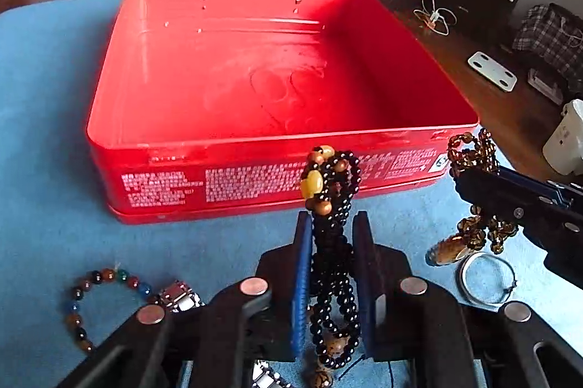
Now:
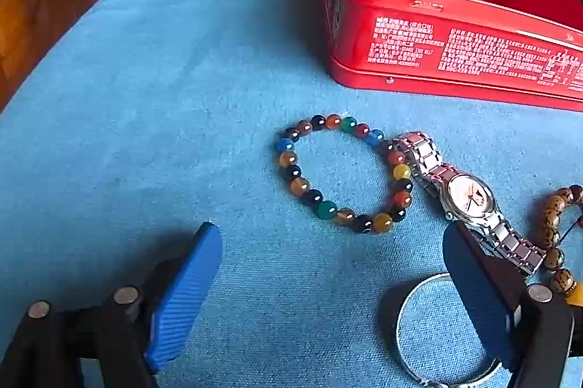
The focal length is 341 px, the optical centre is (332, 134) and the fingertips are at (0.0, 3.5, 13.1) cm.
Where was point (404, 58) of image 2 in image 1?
[166, 200]
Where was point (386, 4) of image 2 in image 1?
[125, 164]
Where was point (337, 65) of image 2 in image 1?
[111, 206]
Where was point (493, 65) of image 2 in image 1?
[271, 186]
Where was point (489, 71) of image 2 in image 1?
[268, 191]
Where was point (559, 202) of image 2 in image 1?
[336, 344]
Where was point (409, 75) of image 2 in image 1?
[179, 211]
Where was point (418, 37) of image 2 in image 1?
[172, 182]
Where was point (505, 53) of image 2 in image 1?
[283, 174]
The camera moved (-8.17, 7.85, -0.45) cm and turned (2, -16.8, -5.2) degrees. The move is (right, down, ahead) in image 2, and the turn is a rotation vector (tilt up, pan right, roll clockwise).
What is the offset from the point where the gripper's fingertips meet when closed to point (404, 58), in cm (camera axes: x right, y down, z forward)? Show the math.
In image 1: (166, 200)
Lens distortion: noticeable, but triangulation still works here
With the camera's turn undone = (166, 200) rotated by (-2, 16.8, 5.2) degrees = (271, 196)
Disparity in y = 196 - 58 = 138 px
Pixels from centre = 196 - 134 = 62 px
Depth = (focal length * move down - pixels from centre * move ahead) / disparity = (341 * 7.85 - 62 * (-0.45)) / 138 = (2676.85 - (-27.9)) / 138 = 2704.75 / 138 = 19.6 cm
Right of the camera ~ 4.3 cm
Down from the camera ~ -4.5 cm
Offset = (right, down, depth) - fingertips = (4.3, -4.5, 19.6) - (0.0, 3.5, 13.1) = (4.3, -8.0, 6.5) cm
Between the fingers? no
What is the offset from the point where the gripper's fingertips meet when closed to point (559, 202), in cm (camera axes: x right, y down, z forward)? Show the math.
In image 1: (336, 344)
Lens distortion: too large to triangulate
Depth ~ 14.5 cm
Right of the camera ~ 11.7 cm
Down from the camera ~ 3.5 cm
Offset = (right, down, depth) - fingertips = (11.7, 3.5, 14.5) - (0.0, 3.5, 13.1) = (11.7, 0.0, 1.4) cm
Between the fingers? no
